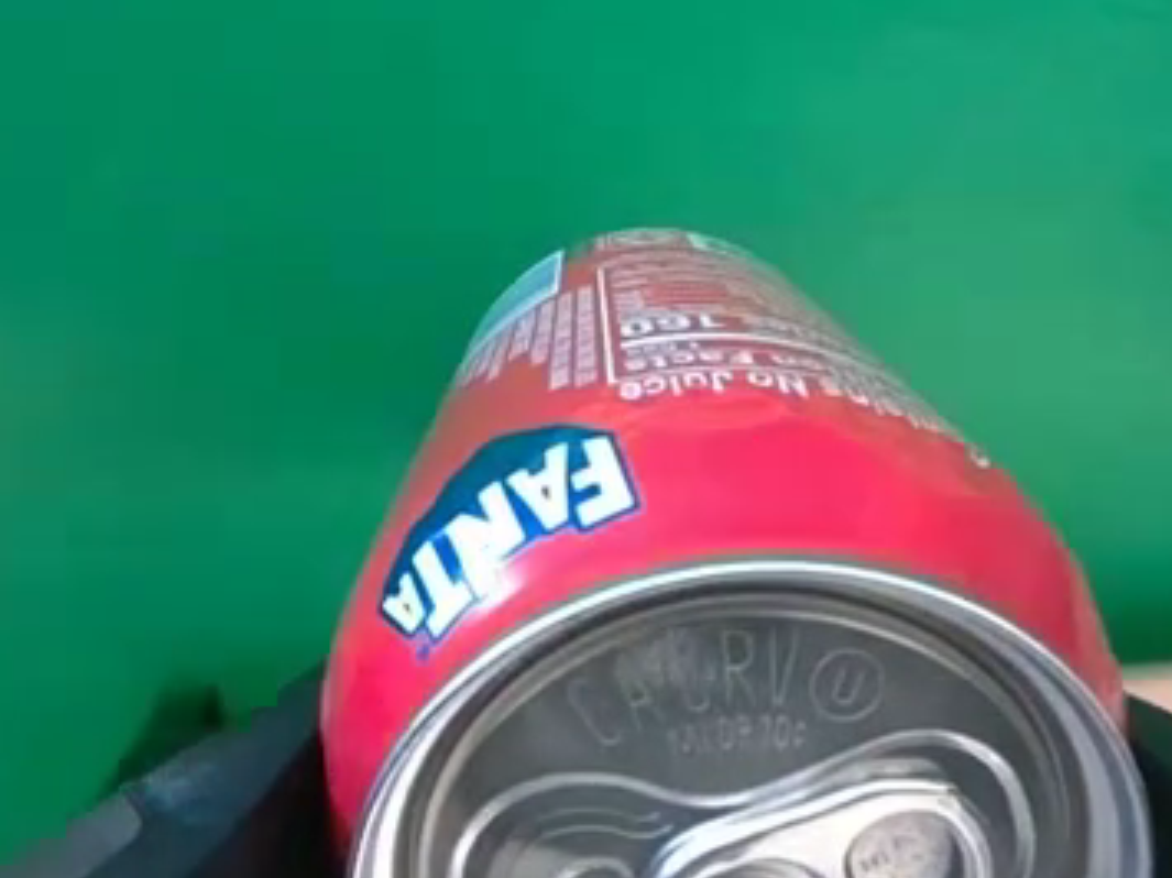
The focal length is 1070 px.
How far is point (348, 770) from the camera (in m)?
0.08
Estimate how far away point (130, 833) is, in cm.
6.8
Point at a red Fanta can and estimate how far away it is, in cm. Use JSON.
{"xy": [727, 744], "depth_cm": 7.6}
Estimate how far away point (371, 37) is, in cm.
21.6
